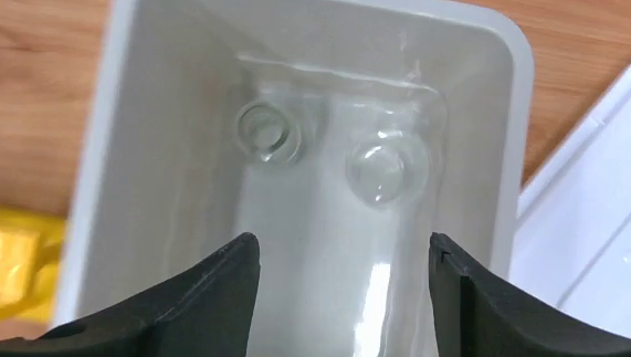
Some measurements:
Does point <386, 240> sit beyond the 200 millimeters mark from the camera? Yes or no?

yes

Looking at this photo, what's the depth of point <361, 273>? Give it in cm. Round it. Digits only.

37

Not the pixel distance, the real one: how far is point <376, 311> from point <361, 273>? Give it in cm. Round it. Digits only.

3

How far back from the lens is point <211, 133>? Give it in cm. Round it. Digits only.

37

